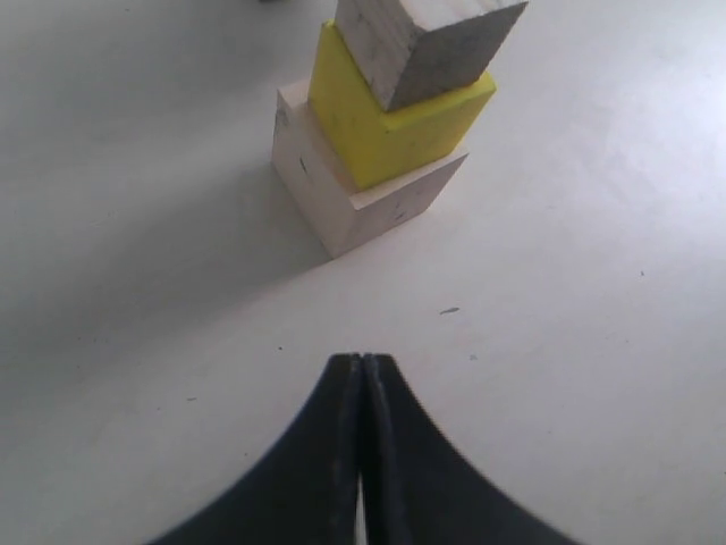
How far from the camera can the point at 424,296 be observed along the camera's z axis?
359 millimetres

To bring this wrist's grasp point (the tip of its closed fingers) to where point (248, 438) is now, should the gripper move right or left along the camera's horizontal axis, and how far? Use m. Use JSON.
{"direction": "left", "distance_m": 0.063}

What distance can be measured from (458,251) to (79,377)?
9.41 inches

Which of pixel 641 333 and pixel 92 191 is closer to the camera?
pixel 92 191

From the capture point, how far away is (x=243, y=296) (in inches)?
13.33

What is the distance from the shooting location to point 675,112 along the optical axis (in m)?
0.461

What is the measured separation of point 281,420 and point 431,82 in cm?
20.0

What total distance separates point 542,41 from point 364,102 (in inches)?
11.31

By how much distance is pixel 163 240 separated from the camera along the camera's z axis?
13.51 inches

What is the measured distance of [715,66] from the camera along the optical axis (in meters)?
0.491

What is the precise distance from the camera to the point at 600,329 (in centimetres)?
37.4

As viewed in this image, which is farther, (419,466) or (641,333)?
(641,333)

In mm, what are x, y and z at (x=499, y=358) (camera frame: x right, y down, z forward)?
(87, 70, 353)

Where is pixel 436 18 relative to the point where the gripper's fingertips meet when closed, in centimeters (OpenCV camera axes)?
(2.5, -11.2, 7.8)

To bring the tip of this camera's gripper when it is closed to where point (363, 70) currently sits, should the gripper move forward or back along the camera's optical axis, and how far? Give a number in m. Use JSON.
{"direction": "forward", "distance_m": 0.117}

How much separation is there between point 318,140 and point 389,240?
0.101 meters

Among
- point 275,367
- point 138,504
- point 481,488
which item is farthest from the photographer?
point 275,367

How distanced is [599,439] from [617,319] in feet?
0.268

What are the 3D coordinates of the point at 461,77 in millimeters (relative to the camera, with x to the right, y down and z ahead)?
(43, -73, 240)

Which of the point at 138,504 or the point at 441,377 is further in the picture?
the point at 441,377

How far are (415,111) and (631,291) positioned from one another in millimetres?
239

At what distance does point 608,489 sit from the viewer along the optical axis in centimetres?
33.5

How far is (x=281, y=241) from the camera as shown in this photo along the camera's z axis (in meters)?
0.357

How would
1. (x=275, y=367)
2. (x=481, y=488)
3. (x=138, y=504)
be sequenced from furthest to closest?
(x=275, y=367) → (x=138, y=504) → (x=481, y=488)

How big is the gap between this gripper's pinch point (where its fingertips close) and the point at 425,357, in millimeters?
231

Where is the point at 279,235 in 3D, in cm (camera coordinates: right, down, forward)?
(-5.2, -0.7, 35.8)

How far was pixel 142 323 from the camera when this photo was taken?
0.322m
